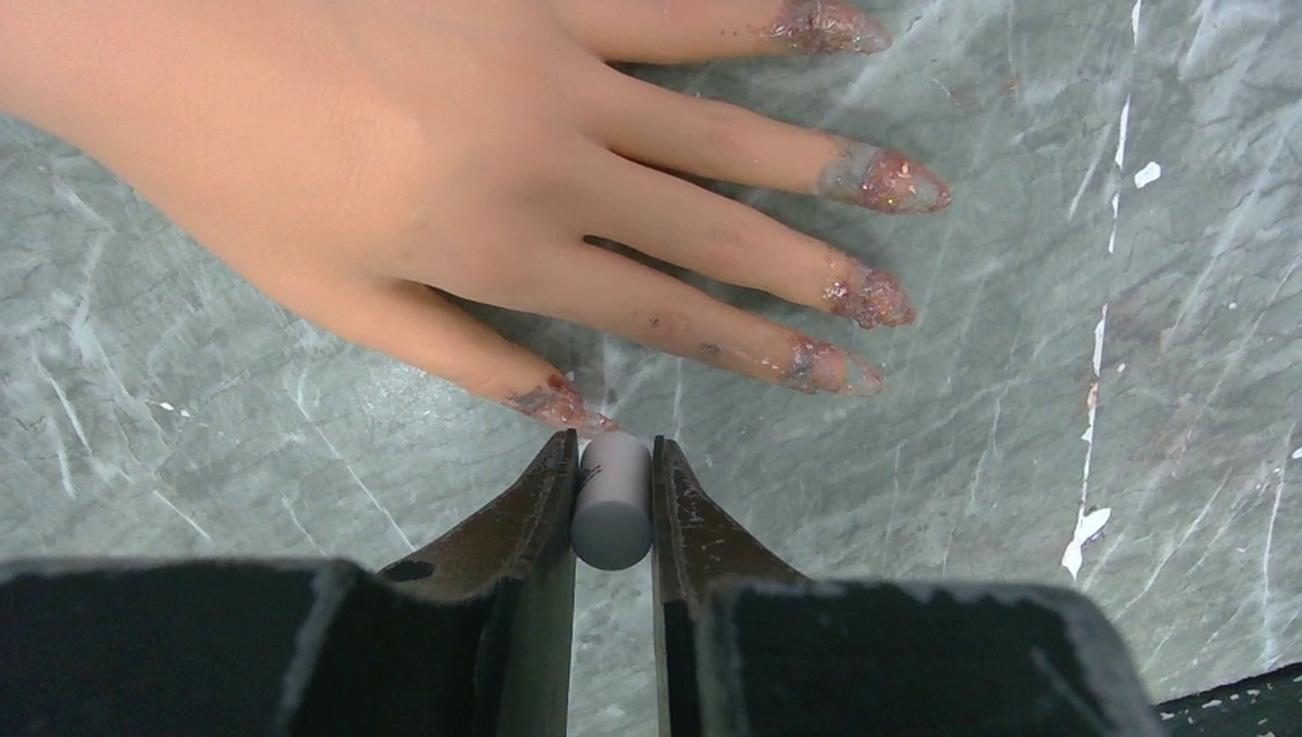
Reading the image from its top edge downward, does the nails at 882,180 come before the grey cylinder at 611,524? -> yes
If the arm adds an item to the right end of the row formed by the nails at 882,180 and the grey cylinder at 611,524, which one does it go next to, the grey cylinder at 611,524 or the nails at 882,180? -> the nails
To put the nails at 882,180 dead centre, is aiming the camera a bit more to the right the correct fix? -> yes
